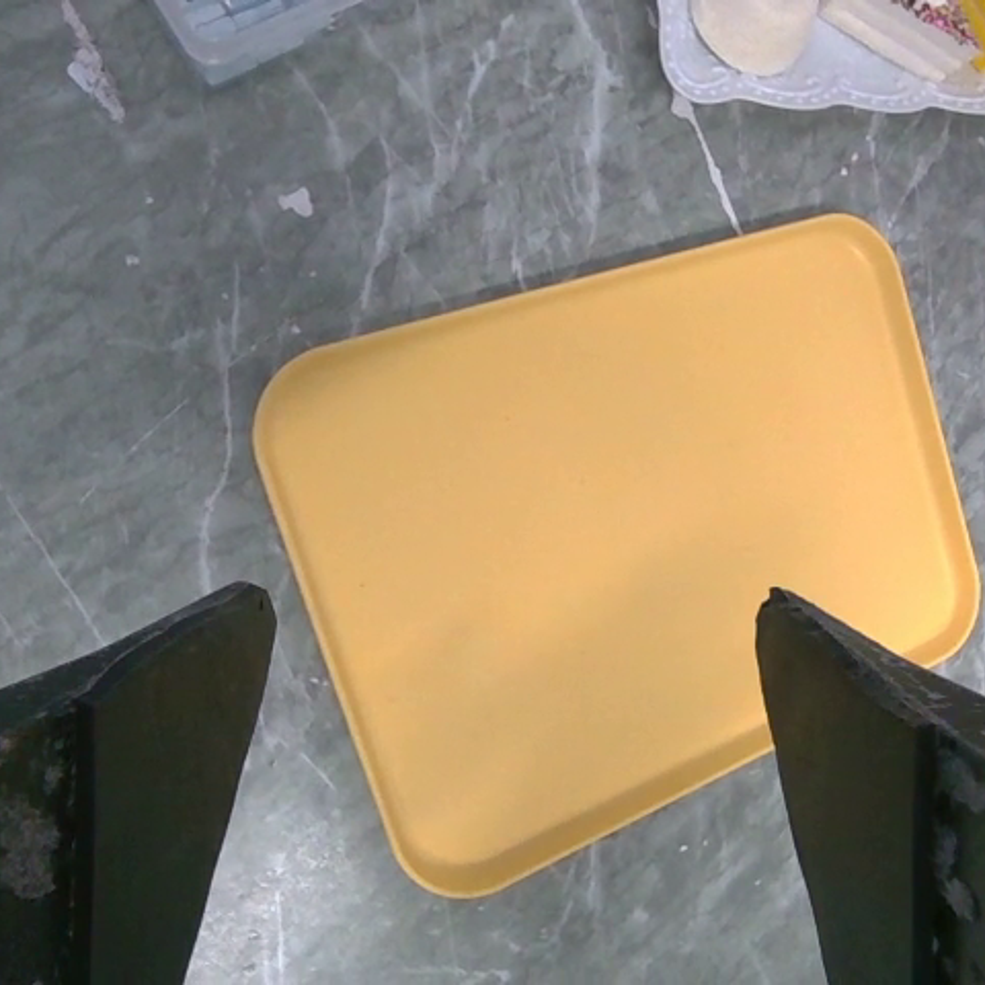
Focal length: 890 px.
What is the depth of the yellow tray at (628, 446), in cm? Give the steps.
Actual size: about 22.6 cm
Edges: (552, 288), (715, 777)
Size in pixels = sqrt((715 - 552)^2 + (777 - 288)^2) = 515 px
Depth = focal length * actual size / size in pixels = 890 * 22.6 / 515 = 39.1 cm
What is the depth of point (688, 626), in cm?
39.3
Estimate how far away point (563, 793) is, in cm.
37.2
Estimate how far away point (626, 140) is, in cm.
38.5
